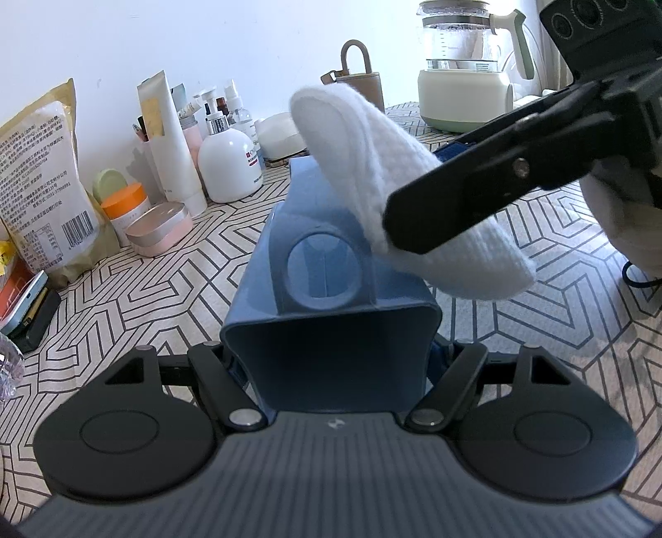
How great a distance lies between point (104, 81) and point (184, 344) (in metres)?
0.42

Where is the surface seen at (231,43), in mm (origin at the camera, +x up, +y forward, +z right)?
(361, 412, -174)

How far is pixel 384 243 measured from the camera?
87mm

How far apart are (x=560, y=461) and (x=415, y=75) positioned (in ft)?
2.81

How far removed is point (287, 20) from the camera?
0.45 metres

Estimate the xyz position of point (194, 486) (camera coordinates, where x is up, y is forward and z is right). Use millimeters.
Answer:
(-42, 40, -25)

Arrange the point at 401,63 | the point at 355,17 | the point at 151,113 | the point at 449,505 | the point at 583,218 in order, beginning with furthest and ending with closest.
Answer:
the point at 401,63 → the point at 355,17 → the point at 151,113 → the point at 583,218 → the point at 449,505

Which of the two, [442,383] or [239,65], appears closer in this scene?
[442,383]

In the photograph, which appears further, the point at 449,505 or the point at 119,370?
the point at 119,370

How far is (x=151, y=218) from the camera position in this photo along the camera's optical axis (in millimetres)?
296

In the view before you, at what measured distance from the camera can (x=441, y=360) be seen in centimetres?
9.6

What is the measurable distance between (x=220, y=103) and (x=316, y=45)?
30.6 cm

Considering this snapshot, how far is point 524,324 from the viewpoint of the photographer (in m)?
0.15

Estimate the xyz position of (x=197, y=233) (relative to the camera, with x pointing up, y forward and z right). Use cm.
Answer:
(2.4, 30.1, -14.2)

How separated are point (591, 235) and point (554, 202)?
0.06 metres

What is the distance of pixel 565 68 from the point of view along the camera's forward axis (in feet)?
4.79

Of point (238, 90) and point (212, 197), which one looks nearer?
point (212, 197)

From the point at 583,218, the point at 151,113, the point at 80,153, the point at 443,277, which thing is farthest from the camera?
the point at 80,153

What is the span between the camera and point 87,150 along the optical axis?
1.061ft

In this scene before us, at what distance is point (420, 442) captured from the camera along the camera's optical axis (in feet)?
0.17

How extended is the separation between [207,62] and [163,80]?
209 millimetres

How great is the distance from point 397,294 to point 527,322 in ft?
0.37

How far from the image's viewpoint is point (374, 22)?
1.847 feet
